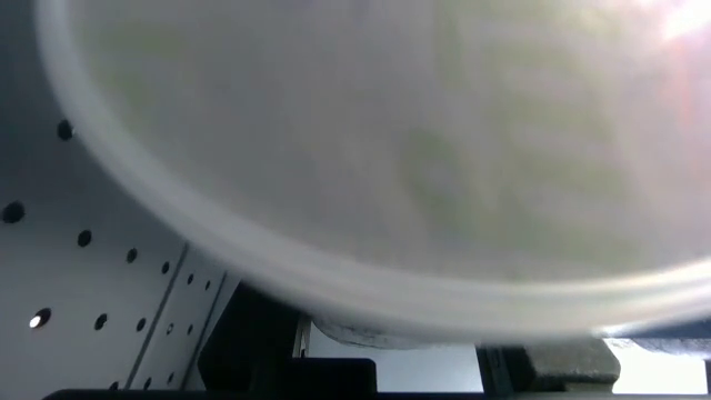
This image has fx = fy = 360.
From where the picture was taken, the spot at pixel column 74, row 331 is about 0.12 m away.
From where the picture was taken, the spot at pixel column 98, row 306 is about 0.13 m away.
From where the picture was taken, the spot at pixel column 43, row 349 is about 0.11 m away.
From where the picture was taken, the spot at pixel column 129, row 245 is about 0.13 m away.
